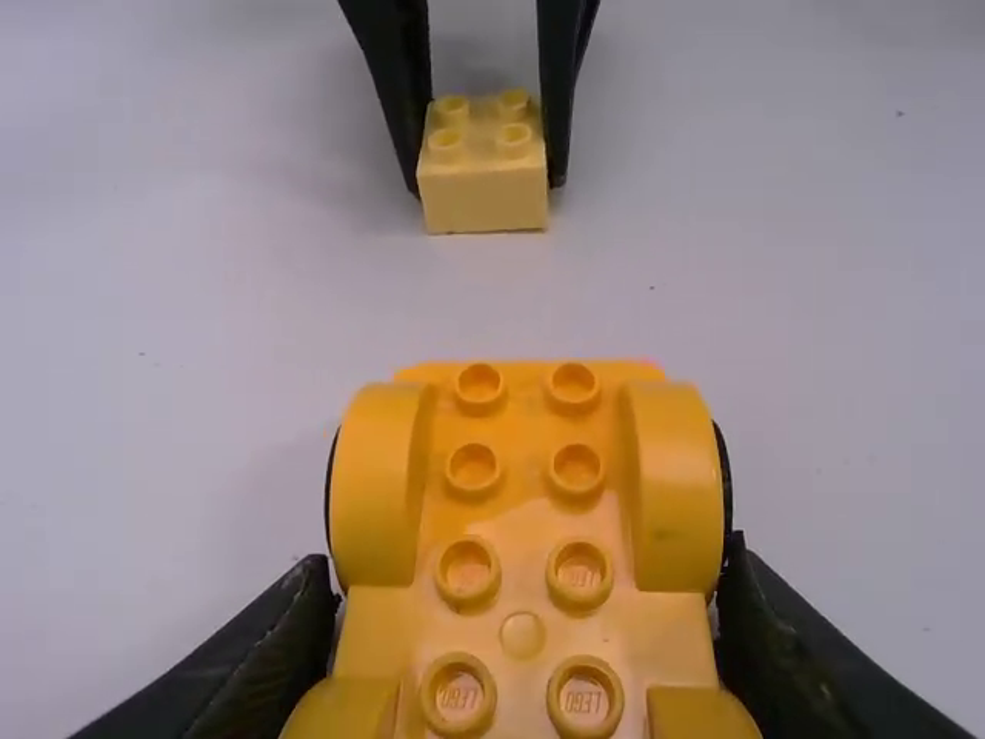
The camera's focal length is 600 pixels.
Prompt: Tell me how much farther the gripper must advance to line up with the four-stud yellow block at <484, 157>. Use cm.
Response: 8.8 cm forward.

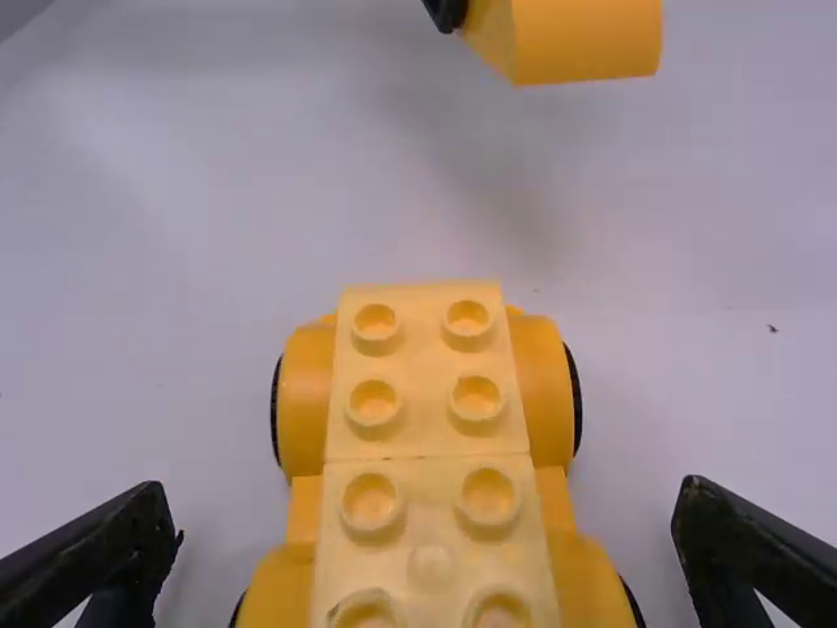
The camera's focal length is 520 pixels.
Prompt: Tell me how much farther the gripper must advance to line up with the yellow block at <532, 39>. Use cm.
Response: 4.7 cm forward.

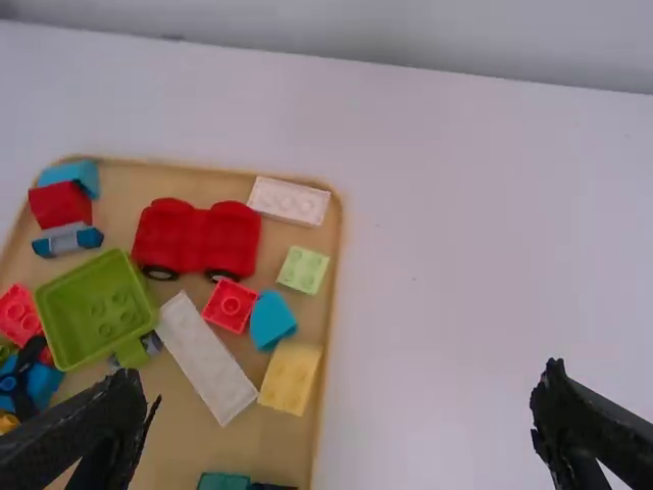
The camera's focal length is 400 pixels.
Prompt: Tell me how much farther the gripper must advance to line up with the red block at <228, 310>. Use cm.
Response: 16.8 cm forward.

